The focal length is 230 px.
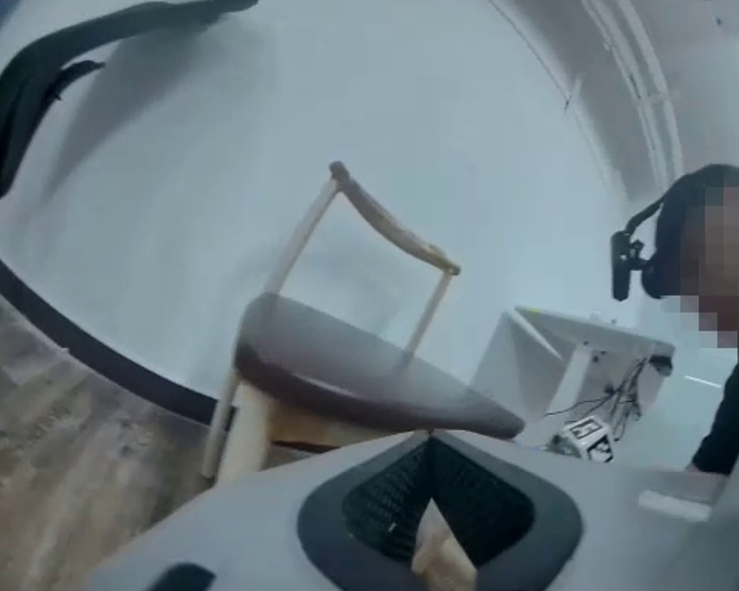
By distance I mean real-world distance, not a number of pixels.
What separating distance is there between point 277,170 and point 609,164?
2396mm

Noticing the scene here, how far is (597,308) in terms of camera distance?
47.74 inches

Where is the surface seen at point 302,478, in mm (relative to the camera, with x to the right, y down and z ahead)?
(-26, 61, 66)

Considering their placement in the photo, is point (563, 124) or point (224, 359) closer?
point (224, 359)

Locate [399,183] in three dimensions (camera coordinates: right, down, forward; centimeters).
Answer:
(8.0, -33.7, 67.0)

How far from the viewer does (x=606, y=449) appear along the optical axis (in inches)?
7.71

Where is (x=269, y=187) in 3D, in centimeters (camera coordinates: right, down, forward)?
(-25.4, -26.8, 56.6)

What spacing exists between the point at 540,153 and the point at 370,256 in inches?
39.97

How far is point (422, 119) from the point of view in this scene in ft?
2.20

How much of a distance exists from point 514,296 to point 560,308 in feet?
1.50

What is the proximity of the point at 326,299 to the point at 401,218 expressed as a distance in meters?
0.32

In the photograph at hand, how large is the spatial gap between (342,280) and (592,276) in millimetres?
1638

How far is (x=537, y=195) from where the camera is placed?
873 mm

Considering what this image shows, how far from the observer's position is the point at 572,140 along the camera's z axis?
96.9 cm

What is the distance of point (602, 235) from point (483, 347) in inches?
55.46

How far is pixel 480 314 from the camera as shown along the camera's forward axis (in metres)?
0.82

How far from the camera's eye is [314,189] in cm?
60.2

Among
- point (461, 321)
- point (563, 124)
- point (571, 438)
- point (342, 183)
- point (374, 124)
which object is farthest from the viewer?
point (563, 124)

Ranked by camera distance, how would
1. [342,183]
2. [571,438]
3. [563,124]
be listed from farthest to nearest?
1. [563,124]
2. [342,183]
3. [571,438]

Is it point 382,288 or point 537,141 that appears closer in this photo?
point 382,288

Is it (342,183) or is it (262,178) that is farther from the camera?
(262,178)

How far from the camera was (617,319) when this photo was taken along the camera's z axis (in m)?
1.16

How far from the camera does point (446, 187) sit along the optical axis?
72.0cm
